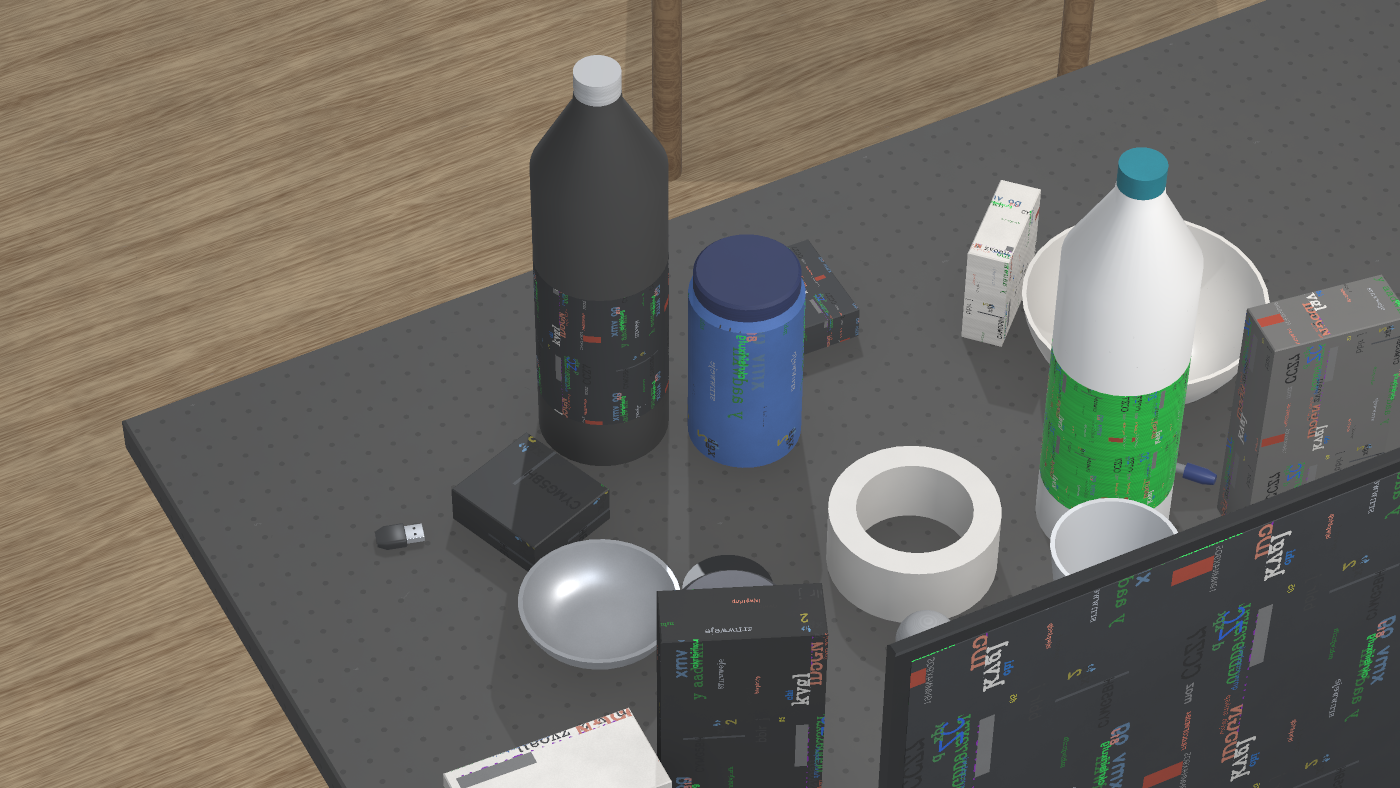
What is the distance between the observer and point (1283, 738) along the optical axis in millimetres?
2013

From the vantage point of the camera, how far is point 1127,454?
2.429 meters

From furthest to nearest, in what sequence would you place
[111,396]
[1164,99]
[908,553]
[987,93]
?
[987,93] > [111,396] > [1164,99] > [908,553]

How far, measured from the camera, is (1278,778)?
2038mm

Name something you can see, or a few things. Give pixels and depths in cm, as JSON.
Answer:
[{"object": "bottle", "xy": [601, 274], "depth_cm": 243.0}]

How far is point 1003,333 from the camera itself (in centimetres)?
263.0

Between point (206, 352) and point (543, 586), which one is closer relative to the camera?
point (543, 586)

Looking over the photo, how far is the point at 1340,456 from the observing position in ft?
8.108

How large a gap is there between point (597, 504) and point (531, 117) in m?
1.288

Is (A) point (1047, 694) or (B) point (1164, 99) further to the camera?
(B) point (1164, 99)

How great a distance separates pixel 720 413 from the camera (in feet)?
8.259

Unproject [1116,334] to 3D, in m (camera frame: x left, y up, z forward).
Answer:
(-0.256, 0.037, 2.353)

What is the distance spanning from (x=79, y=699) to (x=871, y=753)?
41.35 inches

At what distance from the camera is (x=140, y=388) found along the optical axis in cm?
348.2

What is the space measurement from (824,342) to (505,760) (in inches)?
18.62

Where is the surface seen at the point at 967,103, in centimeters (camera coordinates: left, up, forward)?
(-26.2, 28.5, 375.7)

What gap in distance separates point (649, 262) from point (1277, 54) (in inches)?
25.22

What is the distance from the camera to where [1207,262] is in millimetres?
2636
